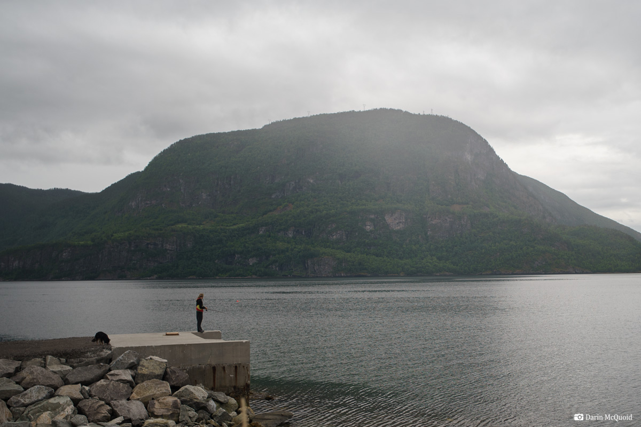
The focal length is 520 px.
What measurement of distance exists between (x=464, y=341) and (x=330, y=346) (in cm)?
1039

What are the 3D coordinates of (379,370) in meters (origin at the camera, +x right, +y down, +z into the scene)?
(3.33, 8.86, 29.11)

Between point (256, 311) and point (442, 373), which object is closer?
point (442, 373)

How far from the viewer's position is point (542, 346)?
123 feet

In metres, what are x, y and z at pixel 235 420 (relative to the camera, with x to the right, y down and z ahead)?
(-3.21, 7.80, 19.47)

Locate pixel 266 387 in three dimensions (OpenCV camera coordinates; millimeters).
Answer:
(-2652, 8614, 25516)

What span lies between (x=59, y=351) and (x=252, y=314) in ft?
142

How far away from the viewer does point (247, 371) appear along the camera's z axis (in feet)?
73.9

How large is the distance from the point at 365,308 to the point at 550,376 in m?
41.7

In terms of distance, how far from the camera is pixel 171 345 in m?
21.7

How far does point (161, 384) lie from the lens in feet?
64.1

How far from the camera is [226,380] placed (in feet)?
72.2

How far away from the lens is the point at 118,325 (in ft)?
178

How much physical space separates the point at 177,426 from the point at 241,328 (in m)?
31.2

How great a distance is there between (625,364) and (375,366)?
14760mm

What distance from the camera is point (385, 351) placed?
116 ft

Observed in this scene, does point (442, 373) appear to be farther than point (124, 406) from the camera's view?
Yes

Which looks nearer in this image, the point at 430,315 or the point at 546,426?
the point at 546,426

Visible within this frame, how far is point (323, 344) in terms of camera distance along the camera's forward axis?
38.9 meters

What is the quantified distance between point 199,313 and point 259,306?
46.4 m

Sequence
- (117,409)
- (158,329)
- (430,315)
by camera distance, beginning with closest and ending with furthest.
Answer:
(117,409) → (158,329) → (430,315)

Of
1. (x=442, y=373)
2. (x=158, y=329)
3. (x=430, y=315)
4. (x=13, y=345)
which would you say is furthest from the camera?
(x=430, y=315)

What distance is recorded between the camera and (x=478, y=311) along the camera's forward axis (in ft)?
207
